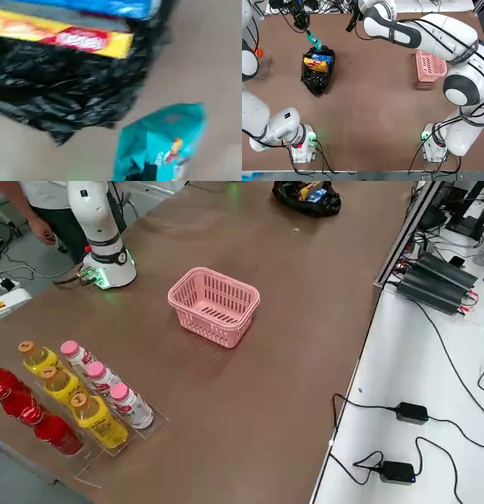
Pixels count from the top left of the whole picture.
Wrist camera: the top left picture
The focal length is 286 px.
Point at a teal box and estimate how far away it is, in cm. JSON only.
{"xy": [162, 142], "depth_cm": 15.6}
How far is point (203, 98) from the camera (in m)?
0.593
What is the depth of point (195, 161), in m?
0.719
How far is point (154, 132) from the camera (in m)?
0.161
